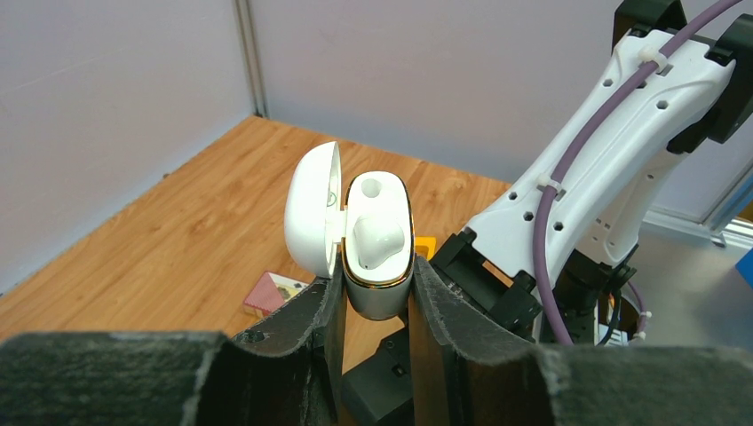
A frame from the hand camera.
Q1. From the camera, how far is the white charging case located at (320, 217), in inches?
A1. approx. 4.2in

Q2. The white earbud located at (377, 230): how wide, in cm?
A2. approx. 1.5cm

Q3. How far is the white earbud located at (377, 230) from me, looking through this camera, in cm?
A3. approx. 11.5cm

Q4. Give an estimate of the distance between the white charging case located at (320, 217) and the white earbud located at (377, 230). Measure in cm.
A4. approx. 1.8cm

